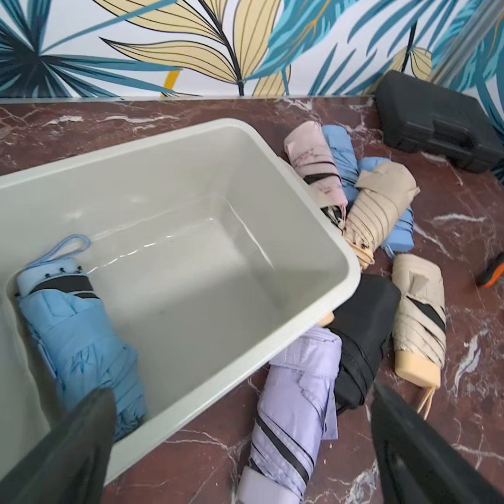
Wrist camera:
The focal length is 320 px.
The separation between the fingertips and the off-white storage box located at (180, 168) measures 27 cm.
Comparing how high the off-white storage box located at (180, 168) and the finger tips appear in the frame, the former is higher.
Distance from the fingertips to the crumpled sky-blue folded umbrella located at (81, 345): 23 cm.
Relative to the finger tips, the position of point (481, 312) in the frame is higher.
